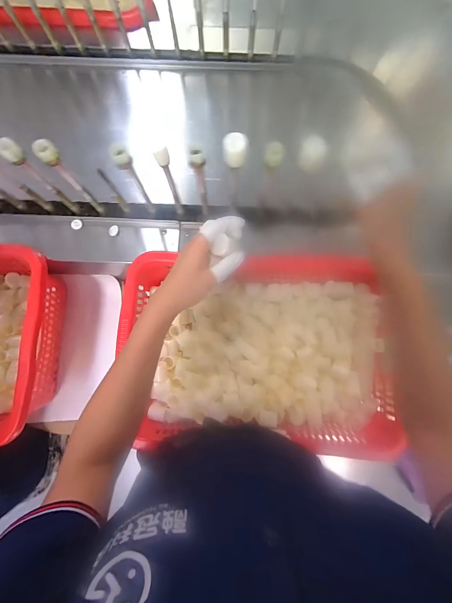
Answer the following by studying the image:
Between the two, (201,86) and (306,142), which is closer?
(201,86)

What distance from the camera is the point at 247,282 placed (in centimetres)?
65.0

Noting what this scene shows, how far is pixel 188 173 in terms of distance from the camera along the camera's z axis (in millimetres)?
844

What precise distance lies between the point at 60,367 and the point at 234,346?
1.369 feet

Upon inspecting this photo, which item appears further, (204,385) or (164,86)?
(164,86)

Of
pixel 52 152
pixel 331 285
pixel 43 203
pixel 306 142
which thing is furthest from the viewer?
pixel 306 142

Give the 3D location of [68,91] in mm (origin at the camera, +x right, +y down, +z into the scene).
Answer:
(-385, -512, 678)

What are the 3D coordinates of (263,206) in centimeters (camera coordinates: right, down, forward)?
(12.3, -31.7, 92.8)

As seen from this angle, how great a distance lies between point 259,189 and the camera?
0.91m

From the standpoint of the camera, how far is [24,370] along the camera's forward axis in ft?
1.63

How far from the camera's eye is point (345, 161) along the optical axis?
723mm

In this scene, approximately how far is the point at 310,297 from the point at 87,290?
532 millimetres

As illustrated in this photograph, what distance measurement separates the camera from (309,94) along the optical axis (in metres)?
0.71

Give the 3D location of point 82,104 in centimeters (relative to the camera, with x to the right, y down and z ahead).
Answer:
(-36.2, -49.7, 70.5)

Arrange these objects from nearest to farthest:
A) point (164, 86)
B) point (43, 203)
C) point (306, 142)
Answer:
point (43, 203), point (164, 86), point (306, 142)

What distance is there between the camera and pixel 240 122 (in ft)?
2.48

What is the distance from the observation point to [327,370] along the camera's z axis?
0.58 meters

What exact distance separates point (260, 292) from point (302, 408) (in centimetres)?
26.2

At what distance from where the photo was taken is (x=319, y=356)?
0.59 metres

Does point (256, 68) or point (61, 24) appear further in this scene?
point (256, 68)

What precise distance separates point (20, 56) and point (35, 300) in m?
0.57

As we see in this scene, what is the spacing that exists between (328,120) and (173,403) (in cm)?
78.0

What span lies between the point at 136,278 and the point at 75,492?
0.34 meters
